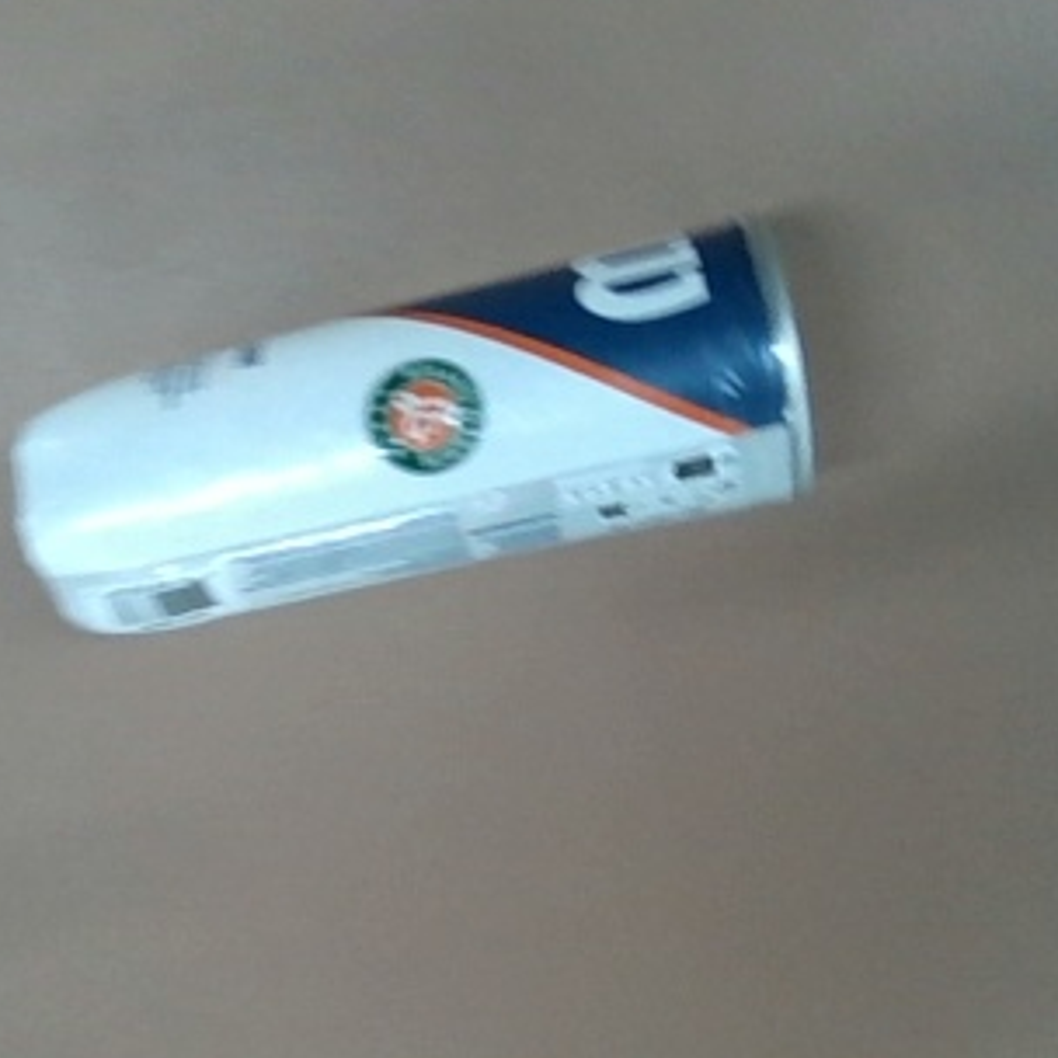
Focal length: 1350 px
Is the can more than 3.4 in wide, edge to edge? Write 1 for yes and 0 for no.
0
